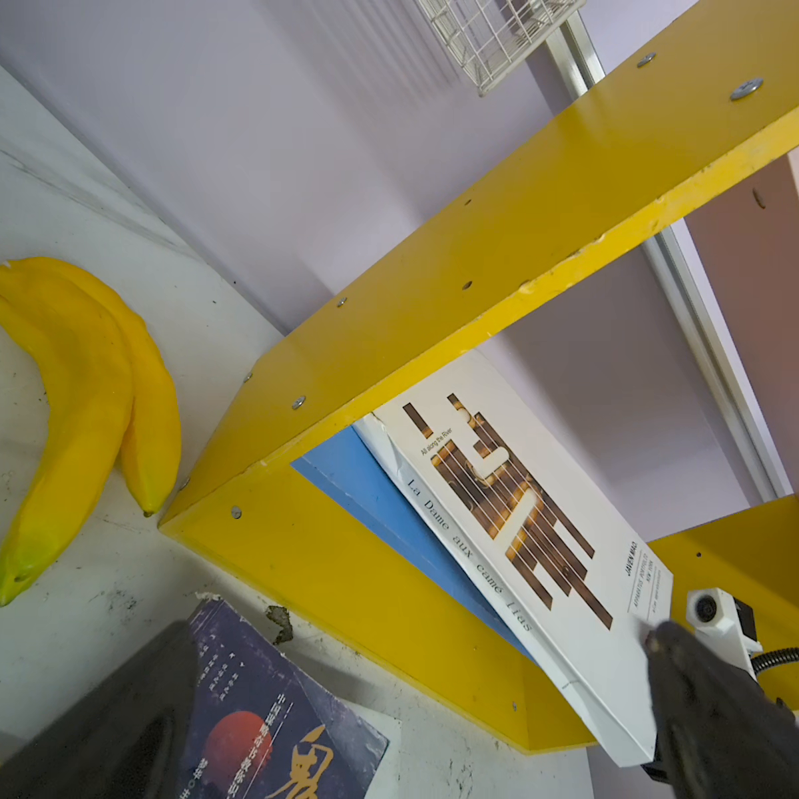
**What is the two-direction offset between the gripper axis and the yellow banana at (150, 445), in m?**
0.180 to the left; 0.070 down

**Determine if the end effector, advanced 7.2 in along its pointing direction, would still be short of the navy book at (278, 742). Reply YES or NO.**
NO

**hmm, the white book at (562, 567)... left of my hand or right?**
right

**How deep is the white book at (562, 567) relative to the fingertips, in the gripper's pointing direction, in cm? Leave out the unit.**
18.7

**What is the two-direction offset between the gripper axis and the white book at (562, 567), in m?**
0.101 to the right; 0.177 down

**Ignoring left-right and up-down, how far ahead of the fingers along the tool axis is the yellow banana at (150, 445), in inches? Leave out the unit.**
7.2

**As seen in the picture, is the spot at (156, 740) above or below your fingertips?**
below

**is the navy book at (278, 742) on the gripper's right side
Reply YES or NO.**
NO

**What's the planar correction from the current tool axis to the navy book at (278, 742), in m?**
0.090 to the left; 0.206 down

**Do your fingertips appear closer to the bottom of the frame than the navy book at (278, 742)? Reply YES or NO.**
NO

